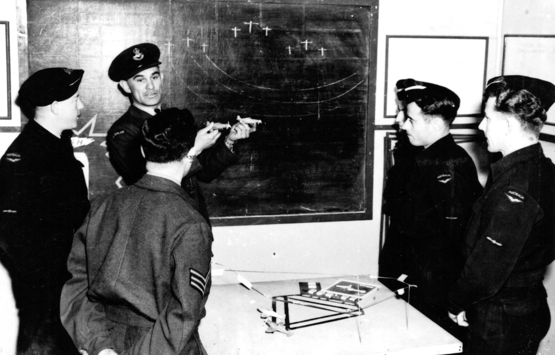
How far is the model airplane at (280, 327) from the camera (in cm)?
210.0
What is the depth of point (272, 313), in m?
2.229
